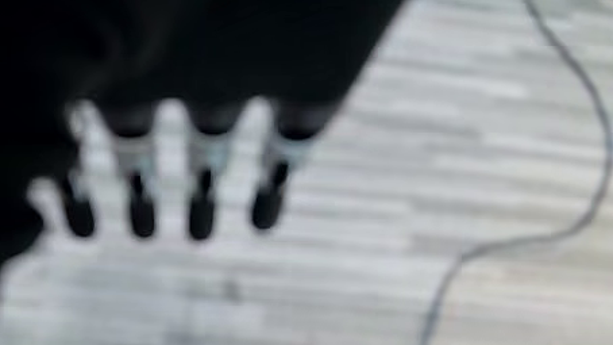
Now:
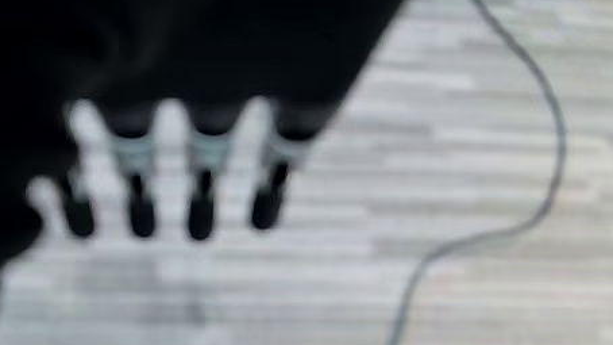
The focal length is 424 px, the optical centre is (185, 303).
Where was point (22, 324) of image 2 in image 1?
[64, 286]
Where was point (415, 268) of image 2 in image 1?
[451, 265]
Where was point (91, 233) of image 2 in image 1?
on the gripper
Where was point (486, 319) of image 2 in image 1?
[520, 322]
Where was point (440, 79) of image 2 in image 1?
[491, 85]
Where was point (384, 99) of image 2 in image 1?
[432, 101]
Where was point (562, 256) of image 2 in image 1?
[602, 267]
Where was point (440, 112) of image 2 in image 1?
[489, 117]
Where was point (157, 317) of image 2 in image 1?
[192, 291]
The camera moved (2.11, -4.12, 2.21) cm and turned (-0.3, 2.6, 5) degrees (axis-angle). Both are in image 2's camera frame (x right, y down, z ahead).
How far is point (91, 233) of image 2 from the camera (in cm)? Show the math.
In image 1: it moves with the camera, so can't triangulate
Estimated depth: about 15.2 cm
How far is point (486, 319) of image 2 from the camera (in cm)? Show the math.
In image 1: (520, 322)
Lens distortion: small
Without the rotation = (520, 322) rotated by (0.3, -2.6, -5) degrees = (490, 292)
Shift in y = 292 - 319 = -27 px
Pixels from centre = 292 - 303 = -11 px
Depth = (focal length * move down - pixels from centre * move ahead) / shift = (424 * (-4.12) - (-11) * 2.21) / (-27) = (-1746.88 - (-24.31)) / (-27) = -1722.57 / (-27) = 63.8 cm
